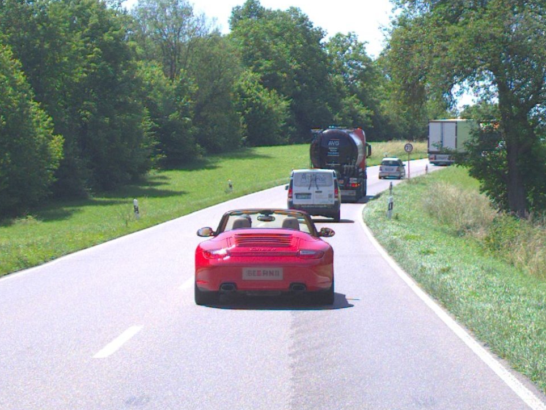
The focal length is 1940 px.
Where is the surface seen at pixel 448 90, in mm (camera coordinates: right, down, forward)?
(6341, -4111, 70249)

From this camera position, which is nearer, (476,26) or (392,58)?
(476,26)

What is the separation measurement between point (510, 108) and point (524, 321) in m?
42.1

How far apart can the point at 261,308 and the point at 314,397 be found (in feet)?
33.2

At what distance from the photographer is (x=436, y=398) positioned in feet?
47.8

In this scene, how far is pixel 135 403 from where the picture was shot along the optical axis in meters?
14.1

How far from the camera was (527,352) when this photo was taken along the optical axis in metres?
17.8

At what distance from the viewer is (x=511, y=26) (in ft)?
199

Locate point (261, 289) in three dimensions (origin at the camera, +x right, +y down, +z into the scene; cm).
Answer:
(-14, 104, 2407)

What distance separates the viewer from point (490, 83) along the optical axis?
6618 centimetres

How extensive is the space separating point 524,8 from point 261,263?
38780mm

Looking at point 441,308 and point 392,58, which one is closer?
point 441,308

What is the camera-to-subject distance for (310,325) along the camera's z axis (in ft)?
72.7

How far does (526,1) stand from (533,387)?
4653 cm

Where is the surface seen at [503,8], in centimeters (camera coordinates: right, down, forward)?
(777, -659, 6556)

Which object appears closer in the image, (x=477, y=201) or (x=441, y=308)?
(x=441, y=308)

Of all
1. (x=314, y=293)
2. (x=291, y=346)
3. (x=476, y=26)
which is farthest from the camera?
(x=476, y=26)

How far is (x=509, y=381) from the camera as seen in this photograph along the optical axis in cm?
1600

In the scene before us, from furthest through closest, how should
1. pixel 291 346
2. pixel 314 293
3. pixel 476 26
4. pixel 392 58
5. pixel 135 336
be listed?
pixel 392 58 > pixel 476 26 > pixel 314 293 > pixel 135 336 > pixel 291 346

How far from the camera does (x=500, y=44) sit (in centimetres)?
6122

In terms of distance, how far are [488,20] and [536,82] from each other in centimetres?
252

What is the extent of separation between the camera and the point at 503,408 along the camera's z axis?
14.0m

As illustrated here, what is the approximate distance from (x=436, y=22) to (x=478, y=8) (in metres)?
4.06
